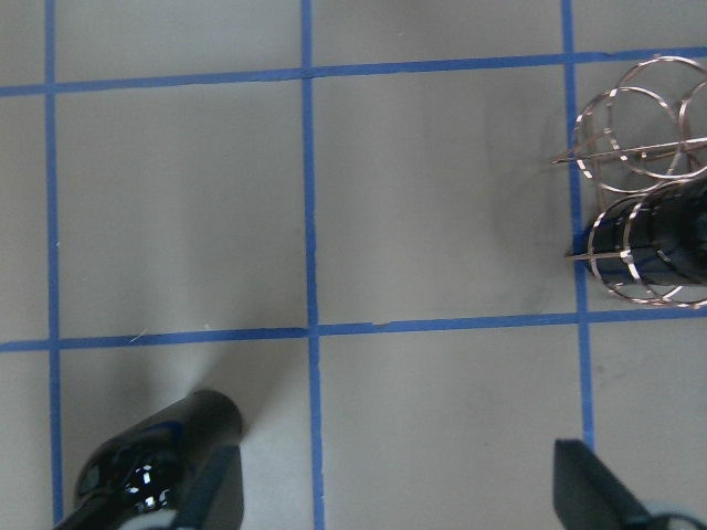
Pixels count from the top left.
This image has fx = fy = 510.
Tell me the distance from the camera to point column 263, row 197. Answer: 47.3 centimeters.
Camera distance of point column 630, row 444? Answer: 45.8 centimeters.
In terms of distance to the camera, which is greater: point column 654, row 62 or point column 186, row 409? Answer: Point column 654, row 62.
How far off is point column 220, row 22 from point column 186, row 409? Answer: 35.0 centimeters.
how about point column 662, row 375, is it farther than 110 centimeters from the camera
(Y/N) Answer: N.
Point column 352, row 428 is how far from the camera? Answer: 46.4 centimeters.
